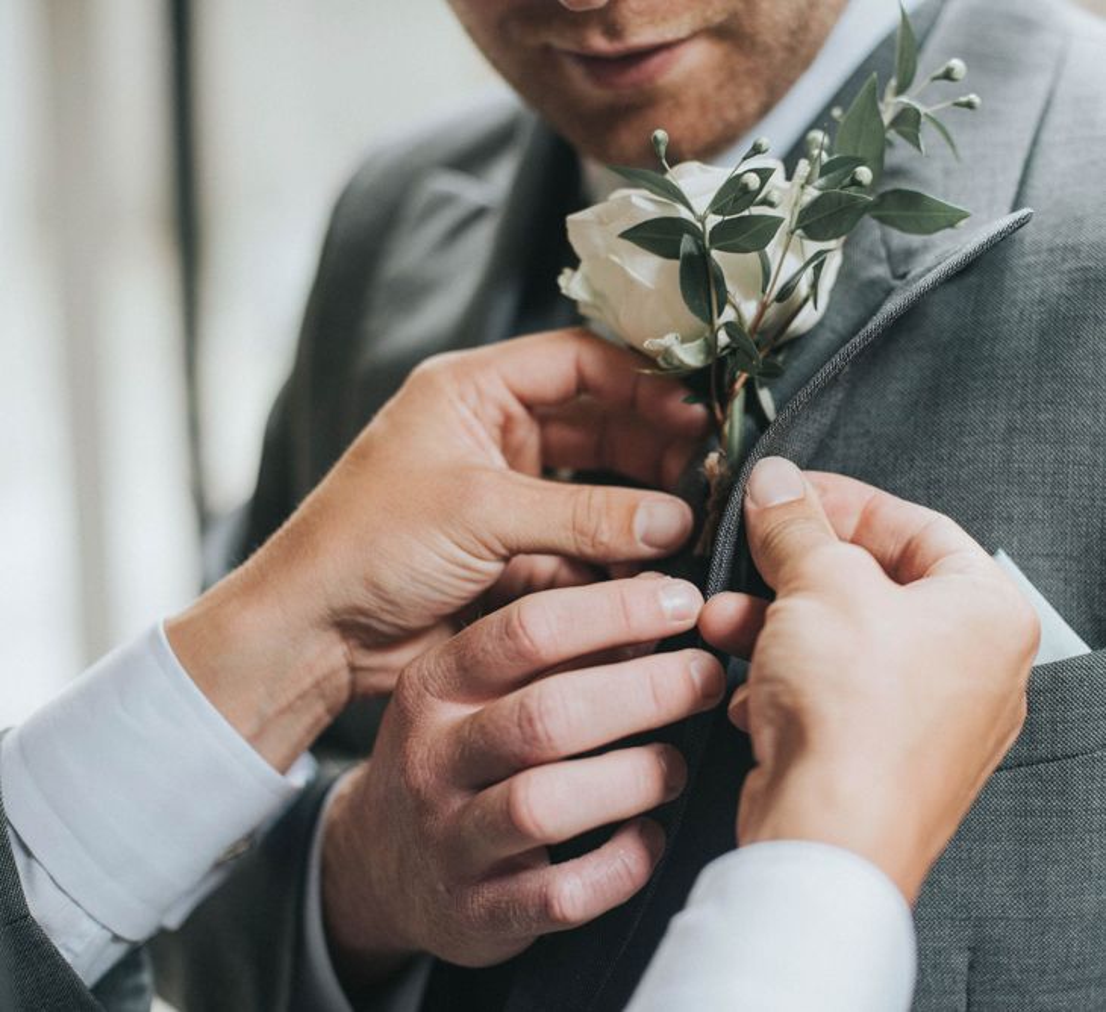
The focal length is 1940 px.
From the look of it, the white rose is 65.5 centimeters from the camera.
Of the pair point (117, 799) and point (879, 520), the one farther out is point (117, 799).
The photo places point (1011, 461) at a depth of 65.9 centimeters.
